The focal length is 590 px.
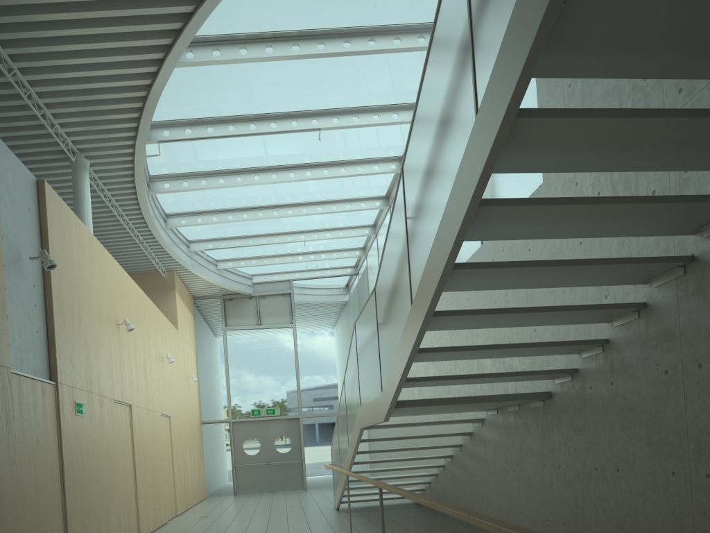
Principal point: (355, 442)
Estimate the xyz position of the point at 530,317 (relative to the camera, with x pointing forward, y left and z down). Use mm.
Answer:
(4032, -1198, -858)

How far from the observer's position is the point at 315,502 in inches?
515

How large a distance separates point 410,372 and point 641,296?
7.15 meters

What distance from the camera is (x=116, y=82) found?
6.37 m

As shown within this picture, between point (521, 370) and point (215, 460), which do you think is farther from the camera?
point (215, 460)

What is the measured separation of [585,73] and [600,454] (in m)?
2.98

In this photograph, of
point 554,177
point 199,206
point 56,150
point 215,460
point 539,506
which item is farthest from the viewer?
point 215,460

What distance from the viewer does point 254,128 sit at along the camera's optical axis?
8707 mm

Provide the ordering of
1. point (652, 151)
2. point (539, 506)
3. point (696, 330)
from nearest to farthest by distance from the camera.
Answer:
point (652, 151) → point (696, 330) → point (539, 506)

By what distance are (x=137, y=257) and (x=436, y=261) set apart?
1082cm

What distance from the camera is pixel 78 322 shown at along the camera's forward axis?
22.0 feet

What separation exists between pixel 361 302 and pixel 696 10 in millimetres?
14863

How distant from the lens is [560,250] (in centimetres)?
509

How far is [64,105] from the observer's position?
6.71m

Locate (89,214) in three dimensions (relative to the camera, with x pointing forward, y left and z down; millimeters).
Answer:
(7772, 3499, -3008)

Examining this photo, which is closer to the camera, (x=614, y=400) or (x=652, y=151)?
(x=652, y=151)

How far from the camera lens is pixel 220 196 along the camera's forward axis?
11.0m

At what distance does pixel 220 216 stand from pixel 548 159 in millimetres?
10162

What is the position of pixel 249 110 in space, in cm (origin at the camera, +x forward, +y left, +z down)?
(818, 147, -462)

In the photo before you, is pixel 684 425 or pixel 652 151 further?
pixel 684 425

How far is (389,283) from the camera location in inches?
188

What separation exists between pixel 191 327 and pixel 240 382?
2.00 m

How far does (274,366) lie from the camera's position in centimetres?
1687
